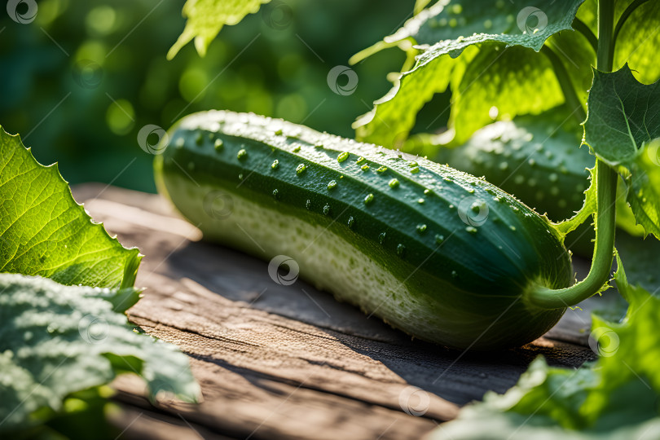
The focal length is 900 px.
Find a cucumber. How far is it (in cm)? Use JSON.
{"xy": [370, 225], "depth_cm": 26.7}
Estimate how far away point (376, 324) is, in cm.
28.3
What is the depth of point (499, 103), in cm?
30.8
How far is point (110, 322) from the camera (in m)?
0.212
